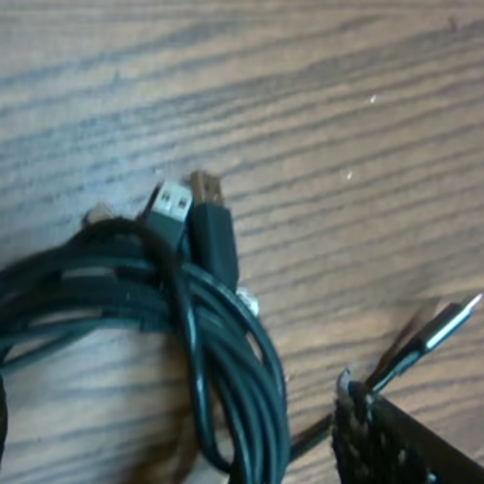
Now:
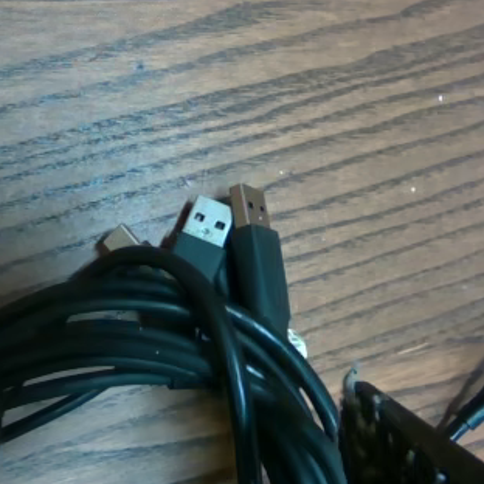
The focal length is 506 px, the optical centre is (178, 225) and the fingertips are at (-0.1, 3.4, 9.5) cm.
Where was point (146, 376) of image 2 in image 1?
[121, 320]
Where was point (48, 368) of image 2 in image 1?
[44, 310]
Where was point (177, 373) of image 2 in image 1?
[146, 316]
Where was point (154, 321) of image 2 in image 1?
[127, 276]
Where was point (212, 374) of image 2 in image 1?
[171, 314]
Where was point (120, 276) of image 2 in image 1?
[99, 244]
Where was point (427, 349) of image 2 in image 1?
[363, 310]
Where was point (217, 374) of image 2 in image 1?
[174, 317]
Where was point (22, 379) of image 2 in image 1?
[24, 323]
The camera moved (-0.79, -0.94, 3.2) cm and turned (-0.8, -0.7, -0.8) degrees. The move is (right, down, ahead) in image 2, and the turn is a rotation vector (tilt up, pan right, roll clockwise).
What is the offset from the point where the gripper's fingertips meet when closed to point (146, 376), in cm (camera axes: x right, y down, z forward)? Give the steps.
Match in image 1: (121, 320)
Lens distortion: small
Without the rotation = (121, 320) rotated by (0.8, 0.7, 0.8) degrees = (126, 312)
Shift in y = 312 - 376 = -64 px
Pixels from centre = 312 - 225 = 87 px
Depth = (focal length * move down - pixels from centre * move ahead) / shift = (506 * (-0.94) - 87 * 3.2) / (-64) = (-475.64 - 278.4) / (-64) = -754.04 / (-64) = 11.8 cm
Right of the camera = (x - centre x) * depth / focal length = (146 - 178) * 11.8 / 506 = -0.7 cm
Down from the camera = (y - centre y) * depth / focal length = (376 - 225) * 11.8 / 506 = 3.5 cm
Offset = (right, down, depth) - fingertips = (-0.7, 3.5, 11.8) - (-0.1, 3.4, 9.5) = (-0.6, 0.1, 2.3) cm
If I closed now, would that point be between the fingertips? no
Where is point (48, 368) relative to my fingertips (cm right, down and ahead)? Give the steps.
Match in image 1: (44, 310)
Lens distortion: small
Without the rotation = (44, 310) rotated by (0.8, 0.7, 0.8) degrees = (50, 301)
Shift in y = 301 - 368 = -67 px
Pixels from centre = 301 - 225 = 76 px
Depth = (focal length * move down - pixels from centre * move ahead) / shift = (506 * (-0.94) - 76 * 3.2) / (-67) = (-475.64 - 243.2) / (-67) = -718.84 / (-67) = 10.7 cm
Right of the camera = (x - centre x) * depth / focal length = (48 - 178) * 10.7 / 506 = -2.7 cm
Down from the camera = (y - centre y) * depth / focal length = (368 - 225) * 10.7 / 506 = 3.0 cm
Offset = (right, down, depth) - fingertips = (-2.7, 3.0, 10.7) - (-0.1, 3.4, 9.5) = (-2.6, -0.4, 1.2) cm
If I closed now, would that point be between the fingertips? maybe
